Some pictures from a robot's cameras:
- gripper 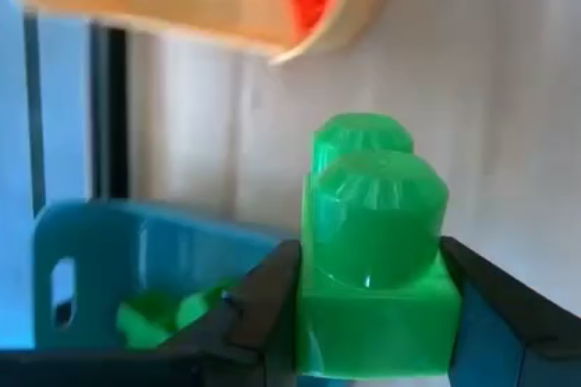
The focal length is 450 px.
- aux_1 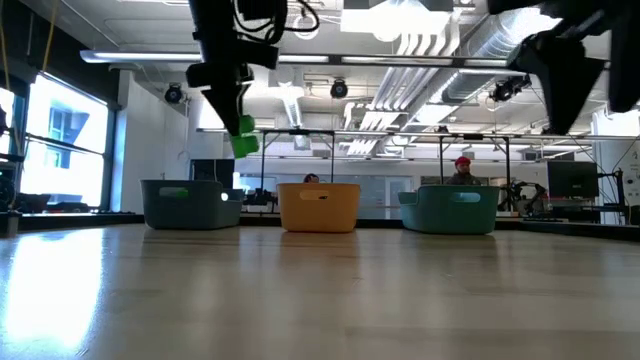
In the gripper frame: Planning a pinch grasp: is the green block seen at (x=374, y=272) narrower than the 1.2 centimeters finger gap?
nope
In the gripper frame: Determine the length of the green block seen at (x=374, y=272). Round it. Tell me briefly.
I'd put the green block seen at (x=374, y=272) at 6 centimeters.
